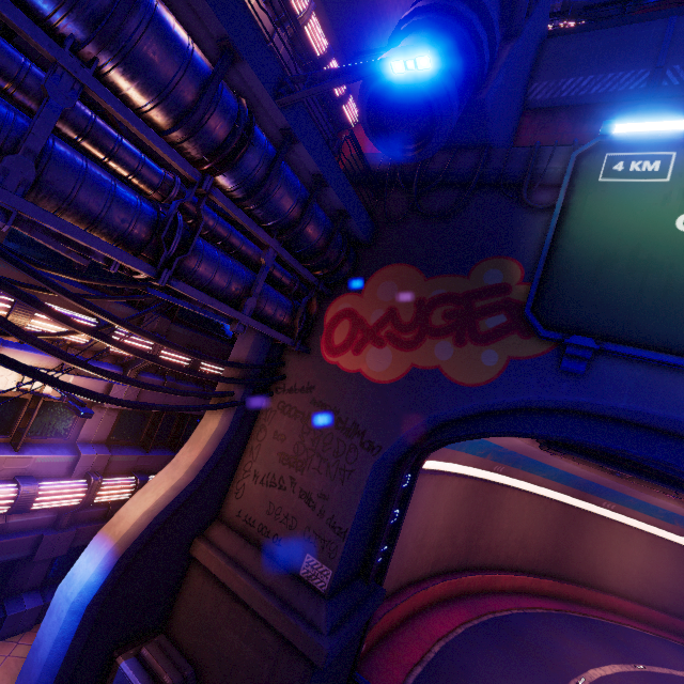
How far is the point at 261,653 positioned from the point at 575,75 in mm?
21042

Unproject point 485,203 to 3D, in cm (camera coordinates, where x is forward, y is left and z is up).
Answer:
(1071, -450, 433)

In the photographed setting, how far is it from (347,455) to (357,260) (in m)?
6.63

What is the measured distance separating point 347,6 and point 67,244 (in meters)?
21.7

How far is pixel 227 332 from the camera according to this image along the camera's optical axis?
14.9 m

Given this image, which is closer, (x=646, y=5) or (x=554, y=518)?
(x=646, y=5)

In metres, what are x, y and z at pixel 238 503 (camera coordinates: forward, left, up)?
(11.45, 3.45, -5.42)

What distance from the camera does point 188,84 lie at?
6.00m

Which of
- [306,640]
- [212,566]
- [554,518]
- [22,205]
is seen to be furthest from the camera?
[554,518]

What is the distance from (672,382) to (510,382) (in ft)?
10.6

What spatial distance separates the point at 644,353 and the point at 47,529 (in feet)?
54.3

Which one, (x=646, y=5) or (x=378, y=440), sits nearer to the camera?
(x=378, y=440)

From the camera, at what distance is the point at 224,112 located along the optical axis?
6.68 m

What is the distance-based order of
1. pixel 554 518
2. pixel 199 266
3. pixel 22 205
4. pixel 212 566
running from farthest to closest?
1. pixel 554 518
2. pixel 212 566
3. pixel 199 266
4. pixel 22 205

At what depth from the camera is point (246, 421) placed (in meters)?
11.7

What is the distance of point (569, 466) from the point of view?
85.1 ft

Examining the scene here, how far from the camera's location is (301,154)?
8.56 meters

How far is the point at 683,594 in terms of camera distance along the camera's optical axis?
3244 centimetres

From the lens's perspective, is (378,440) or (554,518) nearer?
(378,440)

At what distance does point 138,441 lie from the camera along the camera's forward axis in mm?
12508

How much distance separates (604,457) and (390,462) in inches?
306

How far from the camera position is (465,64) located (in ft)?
29.1

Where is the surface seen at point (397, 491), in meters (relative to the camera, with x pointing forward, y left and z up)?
(11.86, -1.91, -5.17)
